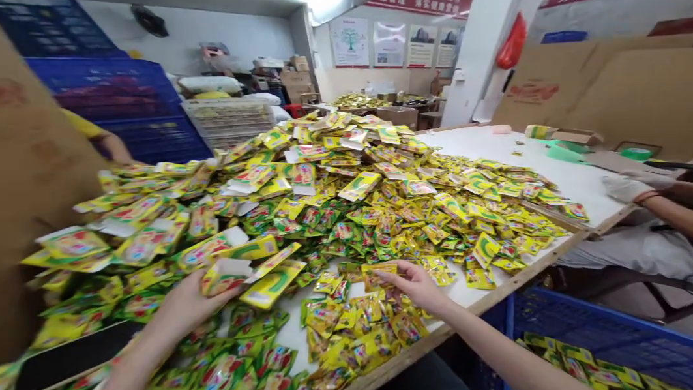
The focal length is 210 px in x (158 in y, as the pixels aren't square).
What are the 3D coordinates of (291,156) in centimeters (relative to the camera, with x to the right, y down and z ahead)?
(-13.3, -12.6, 53.9)

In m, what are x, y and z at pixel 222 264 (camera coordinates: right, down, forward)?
(-0.197, 0.149, 0.365)

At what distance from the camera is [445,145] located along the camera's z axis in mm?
1287

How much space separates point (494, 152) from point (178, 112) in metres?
2.156

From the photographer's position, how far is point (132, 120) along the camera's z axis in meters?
1.480

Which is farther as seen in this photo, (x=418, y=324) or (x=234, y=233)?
(x=234, y=233)

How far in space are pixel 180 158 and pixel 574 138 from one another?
12.071 feet

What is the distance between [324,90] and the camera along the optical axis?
403.3 cm

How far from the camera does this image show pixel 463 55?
4.851 ft

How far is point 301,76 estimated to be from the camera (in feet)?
12.936

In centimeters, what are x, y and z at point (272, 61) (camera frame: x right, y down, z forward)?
(-126.3, -310.1, 380.6)

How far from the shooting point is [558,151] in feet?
3.287

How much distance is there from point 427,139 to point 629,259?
117.4 centimetres

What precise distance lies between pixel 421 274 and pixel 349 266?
186mm

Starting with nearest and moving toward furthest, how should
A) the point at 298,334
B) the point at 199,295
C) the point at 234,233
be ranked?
the point at 199,295
the point at 298,334
the point at 234,233

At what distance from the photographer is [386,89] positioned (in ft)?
12.689

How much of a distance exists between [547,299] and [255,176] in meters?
1.014

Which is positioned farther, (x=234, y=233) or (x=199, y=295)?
(x=234, y=233)

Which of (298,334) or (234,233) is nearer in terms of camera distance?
(298,334)

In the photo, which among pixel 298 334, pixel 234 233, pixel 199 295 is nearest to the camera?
pixel 199 295

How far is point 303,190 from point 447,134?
1312 mm

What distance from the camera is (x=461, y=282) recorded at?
1.421ft

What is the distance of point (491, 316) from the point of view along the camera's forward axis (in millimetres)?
583
